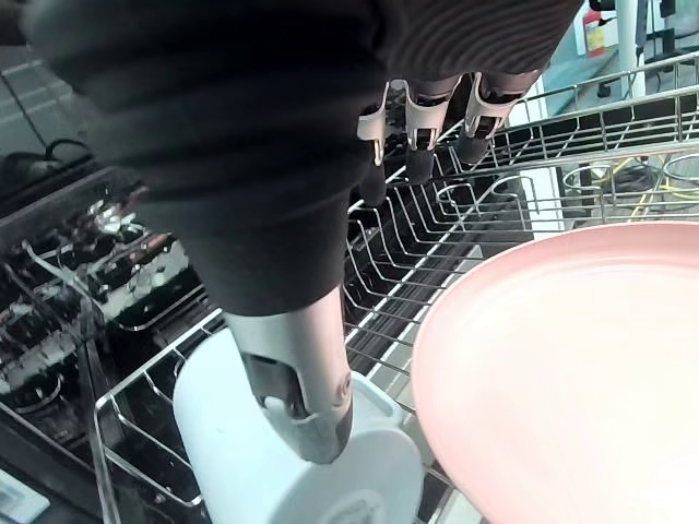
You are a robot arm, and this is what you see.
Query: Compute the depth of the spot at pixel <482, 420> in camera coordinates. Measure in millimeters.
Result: The spot at pixel <482, 420> is at a depth of 181 millimeters.
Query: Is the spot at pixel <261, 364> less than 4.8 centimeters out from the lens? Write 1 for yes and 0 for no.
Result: 0
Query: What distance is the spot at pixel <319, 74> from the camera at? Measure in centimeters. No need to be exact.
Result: The spot at pixel <319, 74> appears at a camera distance of 5 centimeters.
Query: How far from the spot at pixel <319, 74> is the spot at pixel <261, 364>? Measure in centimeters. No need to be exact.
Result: A straight line from the spot at pixel <261, 364> to the spot at pixel <319, 74> would be 6 centimeters long.
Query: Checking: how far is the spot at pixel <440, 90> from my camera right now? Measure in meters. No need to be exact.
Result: The distance between the lens and the spot at pixel <440, 90> is 0.16 meters.
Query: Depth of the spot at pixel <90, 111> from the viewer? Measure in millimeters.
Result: The depth of the spot at pixel <90, 111> is 48 millimeters.
